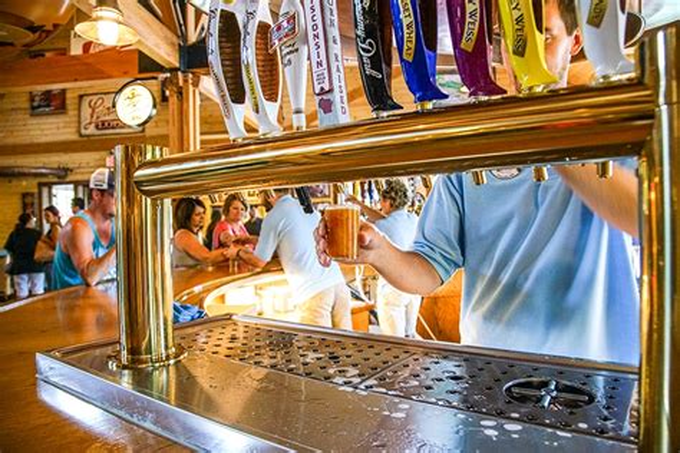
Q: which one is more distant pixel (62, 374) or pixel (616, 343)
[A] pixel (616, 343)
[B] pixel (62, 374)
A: [A]
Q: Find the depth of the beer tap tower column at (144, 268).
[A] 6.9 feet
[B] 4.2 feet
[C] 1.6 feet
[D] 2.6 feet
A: [B]
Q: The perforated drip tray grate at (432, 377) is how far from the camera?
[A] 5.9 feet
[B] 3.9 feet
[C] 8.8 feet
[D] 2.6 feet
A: [B]
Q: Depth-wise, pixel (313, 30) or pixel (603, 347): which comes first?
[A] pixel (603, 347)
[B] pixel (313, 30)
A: [B]
